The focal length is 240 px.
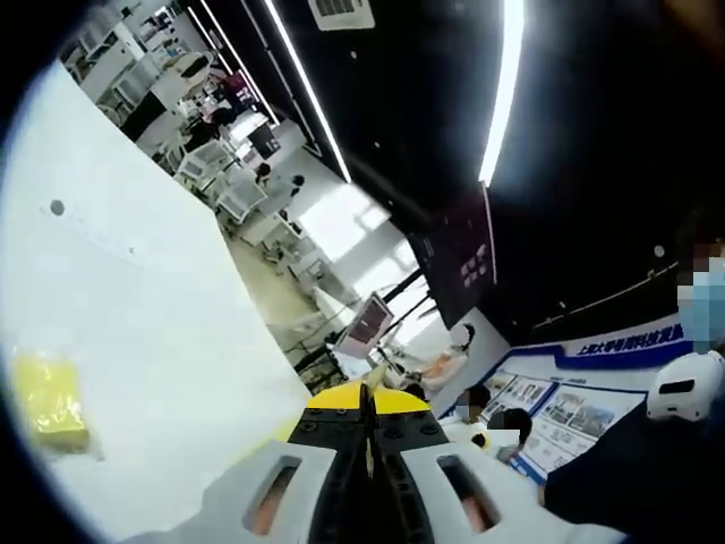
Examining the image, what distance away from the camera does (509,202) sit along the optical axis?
226.1 centimetres

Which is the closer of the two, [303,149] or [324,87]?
[324,87]

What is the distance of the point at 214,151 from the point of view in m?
1.955

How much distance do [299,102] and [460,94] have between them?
4342 millimetres

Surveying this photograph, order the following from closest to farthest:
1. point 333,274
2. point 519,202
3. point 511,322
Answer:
point 519,202
point 511,322
point 333,274

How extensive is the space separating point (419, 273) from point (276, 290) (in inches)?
124.20

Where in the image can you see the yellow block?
(45, 402)

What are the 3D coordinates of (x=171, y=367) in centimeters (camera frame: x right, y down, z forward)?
(-30.9, 15.1, 26.2)

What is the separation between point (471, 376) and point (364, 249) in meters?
3.459

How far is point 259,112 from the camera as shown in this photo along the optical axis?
5.258 metres

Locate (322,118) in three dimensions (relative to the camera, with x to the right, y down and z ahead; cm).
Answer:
(-83.8, -285.0, 375.4)

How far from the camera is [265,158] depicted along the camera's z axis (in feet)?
10.247

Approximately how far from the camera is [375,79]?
2396 millimetres

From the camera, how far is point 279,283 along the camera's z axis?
3989mm

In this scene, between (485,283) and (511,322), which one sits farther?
(511,322)

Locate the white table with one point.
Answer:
(147, 305)

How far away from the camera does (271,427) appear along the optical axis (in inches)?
14.53

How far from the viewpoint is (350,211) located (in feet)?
18.238

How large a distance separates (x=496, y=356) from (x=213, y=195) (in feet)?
17.839
